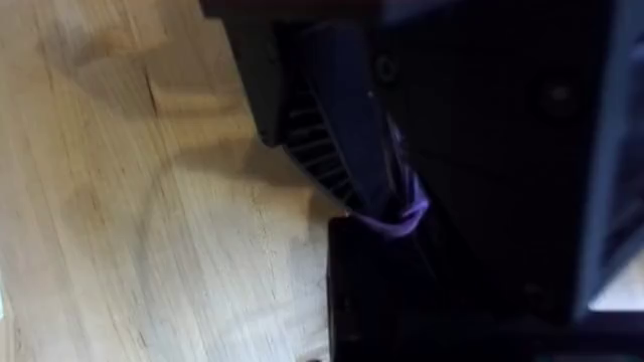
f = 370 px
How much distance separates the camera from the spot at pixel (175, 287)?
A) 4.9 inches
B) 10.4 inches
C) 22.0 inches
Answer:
B
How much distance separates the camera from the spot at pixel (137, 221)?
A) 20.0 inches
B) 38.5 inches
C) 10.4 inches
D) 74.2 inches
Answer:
C
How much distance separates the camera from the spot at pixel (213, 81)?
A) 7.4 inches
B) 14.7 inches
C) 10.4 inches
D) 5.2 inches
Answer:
C
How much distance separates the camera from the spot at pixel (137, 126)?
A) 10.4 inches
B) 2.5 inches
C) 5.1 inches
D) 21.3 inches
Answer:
A
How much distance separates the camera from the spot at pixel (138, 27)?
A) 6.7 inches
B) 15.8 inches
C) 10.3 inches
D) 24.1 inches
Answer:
C
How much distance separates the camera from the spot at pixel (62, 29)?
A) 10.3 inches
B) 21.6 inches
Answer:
A
